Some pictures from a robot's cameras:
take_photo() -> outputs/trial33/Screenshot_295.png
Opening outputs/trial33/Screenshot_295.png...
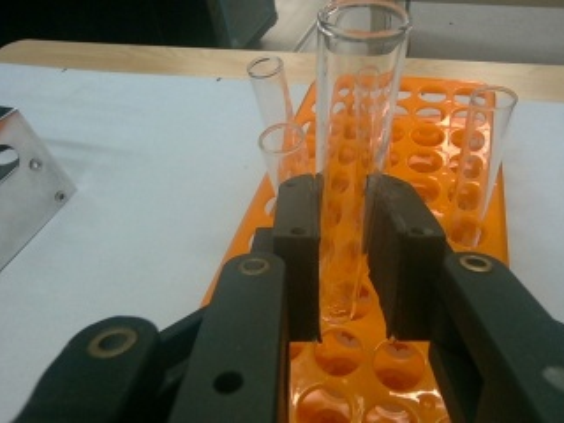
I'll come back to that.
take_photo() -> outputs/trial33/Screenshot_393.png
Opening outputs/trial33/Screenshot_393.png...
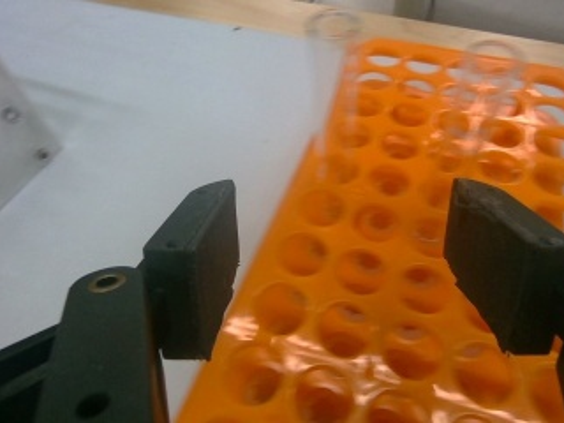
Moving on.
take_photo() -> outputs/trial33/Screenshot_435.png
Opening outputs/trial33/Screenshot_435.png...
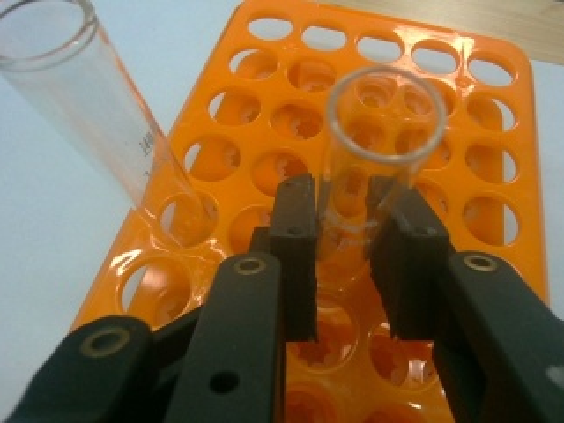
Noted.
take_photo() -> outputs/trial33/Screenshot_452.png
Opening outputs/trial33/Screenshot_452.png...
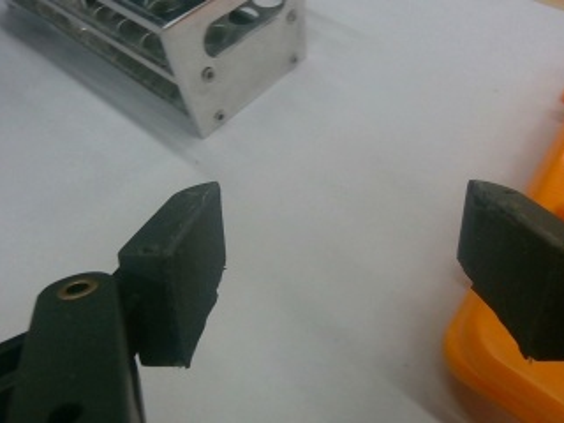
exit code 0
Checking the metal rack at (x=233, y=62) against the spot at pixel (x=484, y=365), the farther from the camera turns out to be the metal rack at (x=233, y=62).
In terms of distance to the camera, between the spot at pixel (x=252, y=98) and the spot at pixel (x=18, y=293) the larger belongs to the spot at pixel (x=252, y=98).
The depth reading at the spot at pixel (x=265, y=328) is 0.173 meters.
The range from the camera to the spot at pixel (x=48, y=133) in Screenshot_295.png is 0.372 meters.
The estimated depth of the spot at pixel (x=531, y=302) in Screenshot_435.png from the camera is 0.060 meters.
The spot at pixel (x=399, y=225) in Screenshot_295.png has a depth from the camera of 0.078 meters.
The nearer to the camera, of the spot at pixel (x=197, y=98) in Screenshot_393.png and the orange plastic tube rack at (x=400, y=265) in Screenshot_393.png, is the orange plastic tube rack at (x=400, y=265) in Screenshot_393.png.
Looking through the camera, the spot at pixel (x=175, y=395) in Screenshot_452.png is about 0.161 meters away.
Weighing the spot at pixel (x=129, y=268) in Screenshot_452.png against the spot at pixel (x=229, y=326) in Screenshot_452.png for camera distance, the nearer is the spot at pixel (x=129, y=268) in Screenshot_452.png.
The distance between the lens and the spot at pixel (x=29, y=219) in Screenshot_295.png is 0.277 meters.
